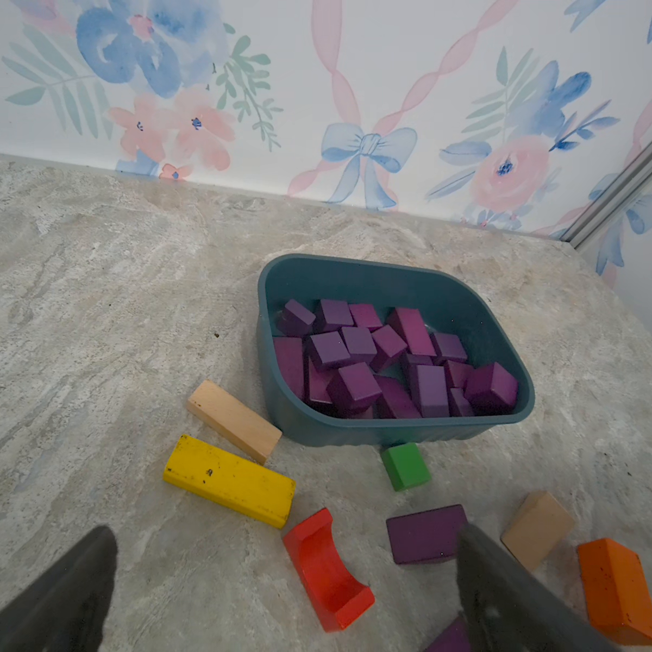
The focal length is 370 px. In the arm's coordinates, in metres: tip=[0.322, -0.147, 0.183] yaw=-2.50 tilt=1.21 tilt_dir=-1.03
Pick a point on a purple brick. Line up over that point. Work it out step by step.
Purple brick: pixel (423, 535)
Where the gripper would land: (211, 616)
Offset right in the image ≈ 0.141 m
Offset up in the image ≈ 0.045 m
Image right, in the arm's axes = (cos(yaw), sin(yaw)) = (cos(-2.50), sin(-2.50)) = (-0.801, -0.598)
Image up, in the arm's axes = (-sin(yaw), cos(yaw)) = (0.598, -0.801)
Move = offset right × image right + offset up × image up = 0.141 × (-0.801, -0.598) + 0.045 × (0.598, -0.801) = (-0.086, -0.120) m
Target = tip + move = (0.322, -0.147) + (-0.086, -0.120) = (0.236, -0.267) m
Length of the move = √((-0.086)² + (-0.120)²) = 0.148 m
Already lined up (within 0.02 m)? 0.148 ≥ 0.02, so no
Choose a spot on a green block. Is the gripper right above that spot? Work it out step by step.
Green block: pixel (401, 458)
Where the gripper would land: (211, 616)
Offset right in the image ≈ 0.140 m
Offset up in the image ≈ 0.102 m
Image right, in the arm's axes = (cos(yaw), sin(yaw)) = (cos(-2.50), sin(-2.50)) = (-0.801, -0.598)
Image up, in the arm's axes = (-sin(yaw), cos(yaw)) = (0.598, -0.801)
Move = offset right × image right + offset up × image up = 0.140 × (-0.801, -0.598) + 0.102 × (0.598, -0.801) = (-0.051, -0.165) m
Target = tip + move = (0.322, -0.147) + (-0.051, -0.165) = (0.271, -0.312) m
Length of the move = √((-0.051)² + (-0.165)²) = 0.173 m
Lined up (within 0.02 m)? 0.173 ≥ 0.02, so no
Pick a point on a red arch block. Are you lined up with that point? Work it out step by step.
Red arch block: pixel (340, 599)
Where the gripper would land: (211, 616)
Offset right in the image ≈ 0.074 m
Offset up in the image ≈ 0.009 m
Image right, in the arm's axes = (cos(yaw), sin(yaw)) = (cos(-2.50), sin(-2.50)) = (-0.801, -0.598)
Image up, in the arm's axes = (-sin(yaw), cos(yaw)) = (0.598, -0.801)
Move = offset right × image right + offset up × image up = 0.074 × (-0.801, -0.598) + 0.009 × (0.598, -0.801) = (-0.054, -0.051) m
Target = tip + move = (0.322, -0.147) + (-0.054, -0.051) = (0.268, -0.198) m
Length of the move = √((-0.054)² + (-0.051)²) = 0.074 m
Lined up (within 0.02 m)? 0.074 ≥ 0.02, so no
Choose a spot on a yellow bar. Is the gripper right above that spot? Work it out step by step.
Yellow bar: pixel (209, 471)
Where the gripper would land: (211, 616)
Offset right in the image ≈ -0.013 m
Offset up in the image ≈ 0.075 m
Image right, in the arm's axes = (cos(yaw), sin(yaw)) = (cos(-2.50), sin(-2.50)) = (-0.801, -0.598)
Image up, in the arm's axes = (-sin(yaw), cos(yaw)) = (0.598, -0.801)
Move = offset right × image right + offset up × image up = -0.013 × (-0.801, -0.598) + 0.075 × (0.598, -0.801) = (0.055, -0.052) m
Target = tip + move = (0.322, -0.147) + (0.055, -0.052) = (0.377, -0.199) m
Length of the move = √(0.055² + (-0.052)²) = 0.076 m
Lined up (within 0.02 m)? 0.076 ≥ 0.02, so no
